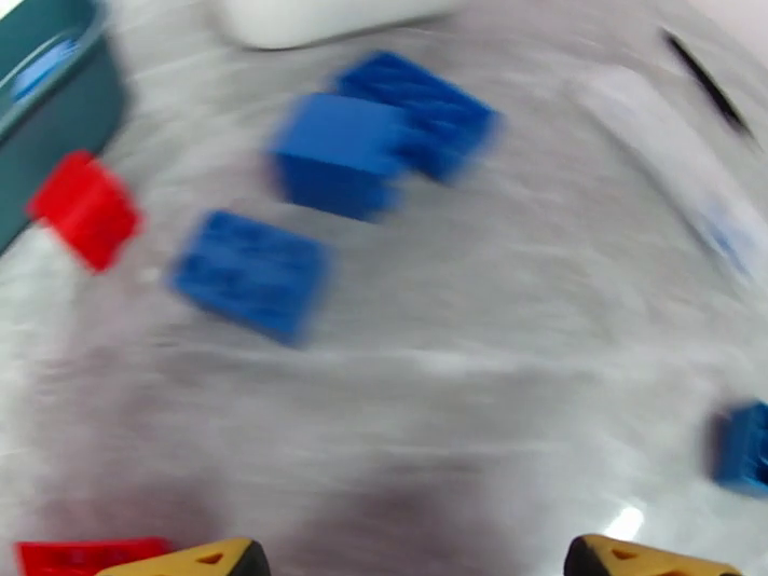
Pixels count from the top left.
Moving left or right — which one takes the gripper away from the blue brick @ (249, 272)?
Answer:
right
In this wrist-camera shot, is the dark teal tray @ (70, 112) to the right or the left of the blue brick @ (249, 272)?
Answer:
left
The direction from the blue brick @ (249, 272) to the dark teal tray @ (70, 112) in the image: down or up?
Answer:
up
If the gripper moves 0.046 m straight forward, do its fingertips overshoot the position level with the blue brick @ (249, 272)? Return a boolean.
Answer:
False
